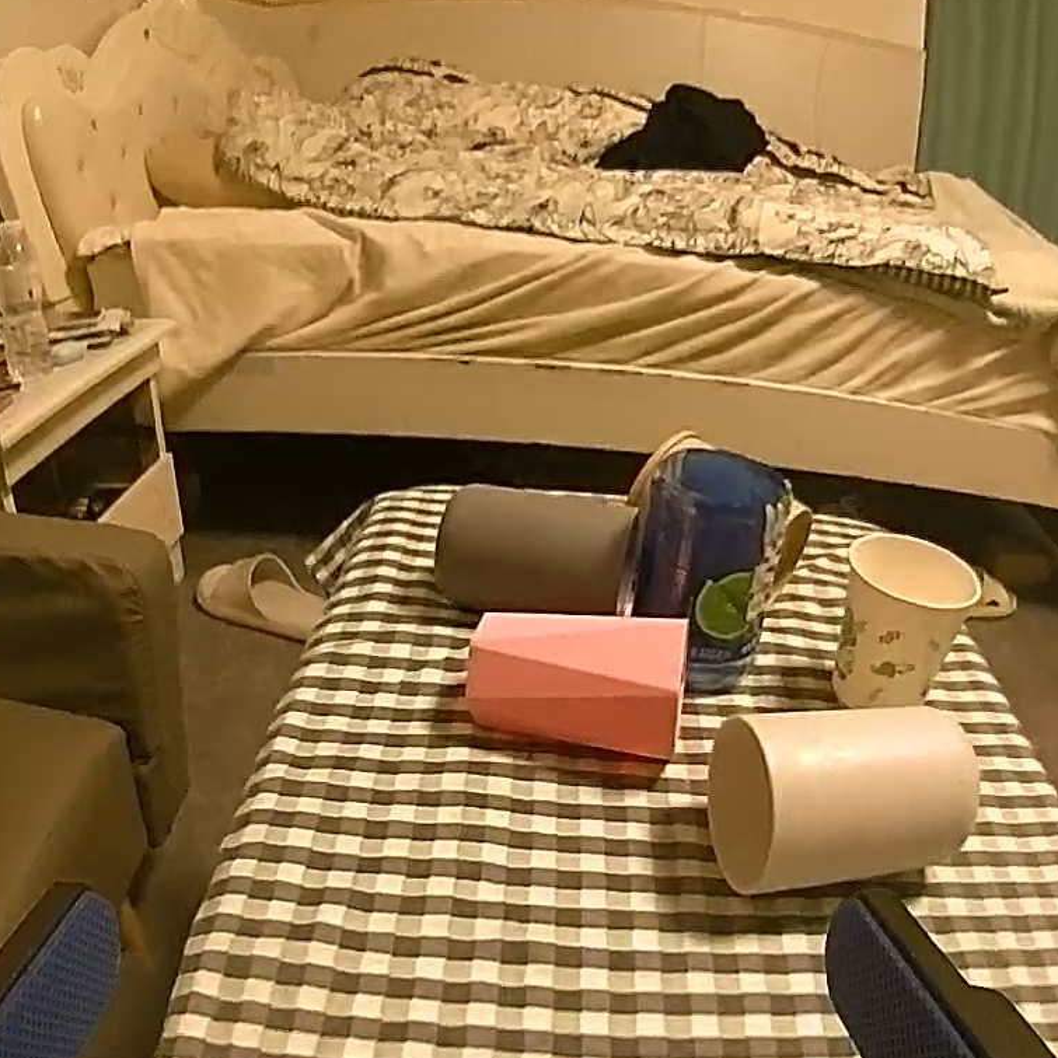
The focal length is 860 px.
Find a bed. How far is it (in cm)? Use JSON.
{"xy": [643, 293], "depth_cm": 121.1}
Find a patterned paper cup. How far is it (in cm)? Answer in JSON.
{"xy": [903, 622], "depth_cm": 37.3}
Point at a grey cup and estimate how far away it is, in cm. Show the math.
Location: (538, 548)
Endpoints: (436, 545), (628, 561)
Size in the image = √((628 - 436)² + (561 - 545)²) = 193 px
Real size ≈ 10.2 cm
Depth = focal length × real size / size in the image = 860 × 10.2 / 193 = 45.5 cm
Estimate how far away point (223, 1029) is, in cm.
27.6
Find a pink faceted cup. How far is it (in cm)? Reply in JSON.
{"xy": [580, 681], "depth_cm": 36.8}
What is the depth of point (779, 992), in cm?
29.0
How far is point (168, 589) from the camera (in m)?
0.738
